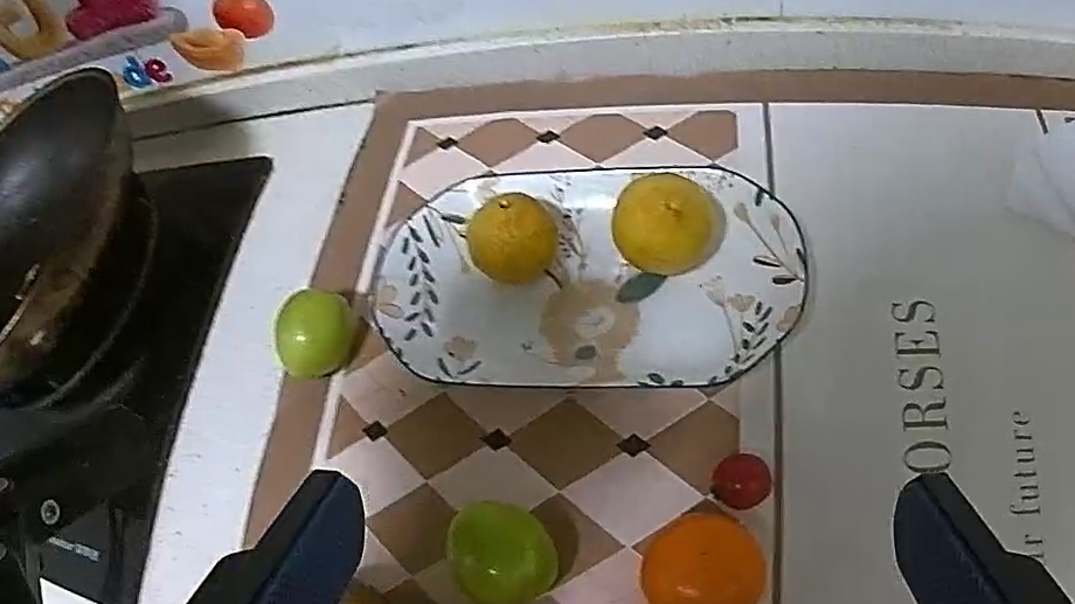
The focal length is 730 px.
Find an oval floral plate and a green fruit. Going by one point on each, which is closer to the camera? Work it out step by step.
Oval floral plate: at (602, 323), depth ≈ 45.3 cm
Green fruit: at (504, 560), depth ≈ 34.3 cm
Comparison: 34.3 < 45.3
Answer: green fruit
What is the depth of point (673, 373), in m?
0.419
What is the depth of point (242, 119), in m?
0.632
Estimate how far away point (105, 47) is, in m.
0.557
